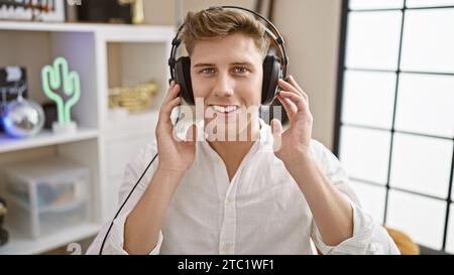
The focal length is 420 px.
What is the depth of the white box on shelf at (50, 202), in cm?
152.0
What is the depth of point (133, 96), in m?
1.427
